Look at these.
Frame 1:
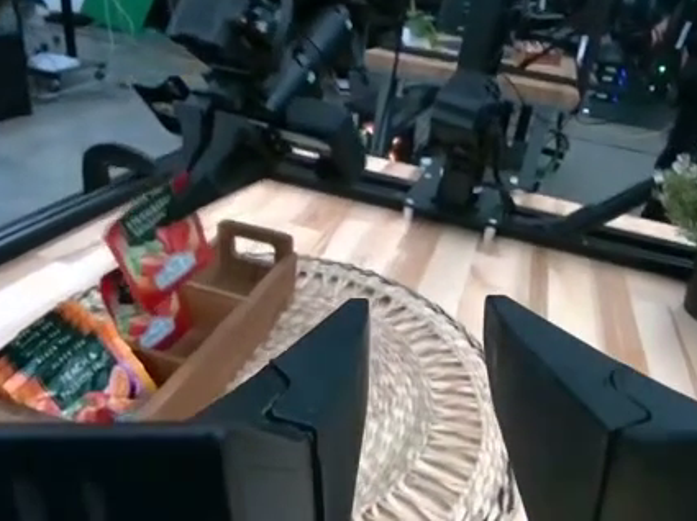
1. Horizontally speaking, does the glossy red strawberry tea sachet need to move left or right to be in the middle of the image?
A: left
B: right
B
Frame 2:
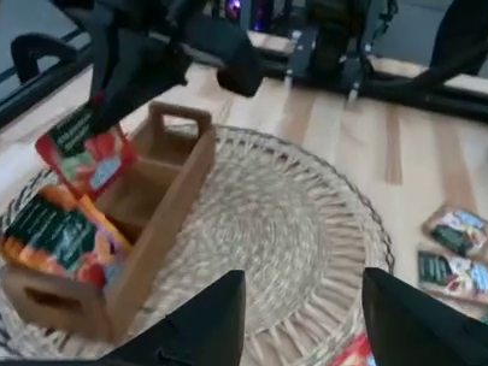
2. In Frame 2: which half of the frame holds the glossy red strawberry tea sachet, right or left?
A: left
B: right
A
